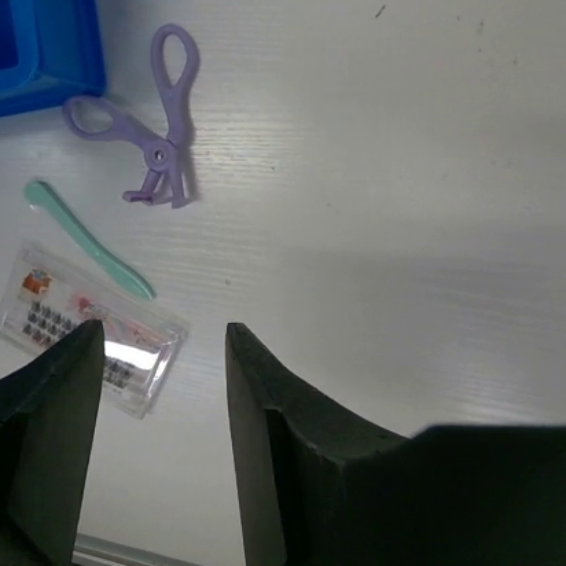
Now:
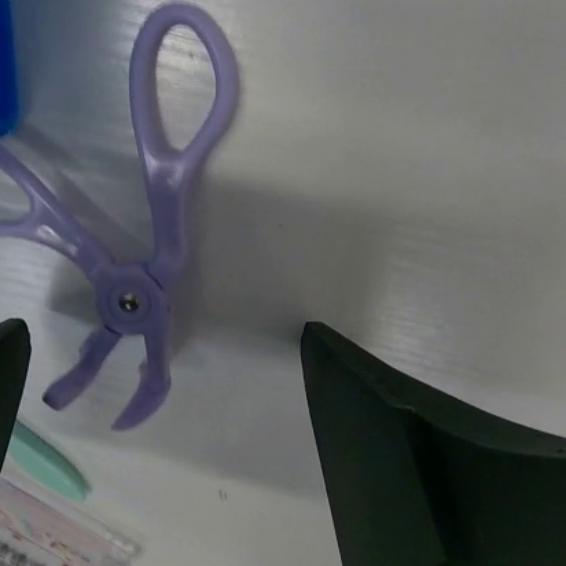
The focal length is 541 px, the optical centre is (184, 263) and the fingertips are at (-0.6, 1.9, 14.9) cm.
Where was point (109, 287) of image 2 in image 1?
[149, 149]
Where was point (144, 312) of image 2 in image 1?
[167, 158]
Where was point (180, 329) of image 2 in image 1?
[189, 178]
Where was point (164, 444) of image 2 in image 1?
[191, 254]
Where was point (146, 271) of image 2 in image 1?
[166, 138]
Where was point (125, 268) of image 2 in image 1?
[156, 138]
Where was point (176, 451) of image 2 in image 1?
[198, 257]
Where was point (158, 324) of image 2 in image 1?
[175, 164]
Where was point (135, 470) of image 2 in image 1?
[178, 276]
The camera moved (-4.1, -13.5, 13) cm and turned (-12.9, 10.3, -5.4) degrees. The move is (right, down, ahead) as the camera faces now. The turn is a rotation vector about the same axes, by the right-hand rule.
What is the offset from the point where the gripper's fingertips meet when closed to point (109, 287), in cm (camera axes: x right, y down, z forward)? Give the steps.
In image 1: (149, 149)
Lens distortion: small
With the camera's turn undone = (149, 149) rotated by (12.9, -10.3, 5.4) degrees = (60, -1)
Parallax in y = -1 - 287 = -288 px
Pixels from centre = -1 - 263 = -264 px
Depth = (focal length * move down - pixels from centre * move ahead) / parallax = (541 * (-13.5) - (-264) * 13) / (-288) = (-7303.5 - (-3432)) / (-288) = -3871.5 / (-288) = 13.4 cm
Right of the camera = (x - centre x) * depth / focal length = (109 - 184) * 13.4 / 541 = -1.9 cm
Down from the camera = (y - centre y) * depth / focal length = (287 - 263) * 13.4 / 541 = 0.6 cm
Offset = (right, down, depth) - fingertips = (-1.9, 0.6, 13.4) - (-0.6, 1.9, 14.9) = (-1.3, -1.3, -1.5) cm
Between the fingers? no
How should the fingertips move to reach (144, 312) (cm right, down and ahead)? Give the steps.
In image 1: (167, 158)
Lens distortion: small
With the camera's turn undone = (167, 158) rotated by (12.9, -10.3, 5.4) degrees = (80, 13)
Parallax in y = 13 - 312 = -299 px
Pixels from centre = 13 - 263 = -250 px
Depth = (focal length * move down - pixels from centre * move ahead) / parallax = (541 * (-13.5) - (-250) * 13) / (-299) = (-7303.5 - (-3250)) / (-299) = -4053.5 / (-299) = 13.6 cm
Right of the camera = (x - centre x) * depth / focal length = (144 - 184) * 13.6 / 541 = -1.0 cm
Down from the camera = (y - centre y) * depth / focal length = (312 - 263) * 13.6 / 541 = 1.2 cm
Offset = (right, down, depth) - fingertips = (-1.0, 1.2, 13.6) - (-0.6, 1.9, 14.9) = (-0.4, -0.7, -1.3) cm
Between the fingers? maybe
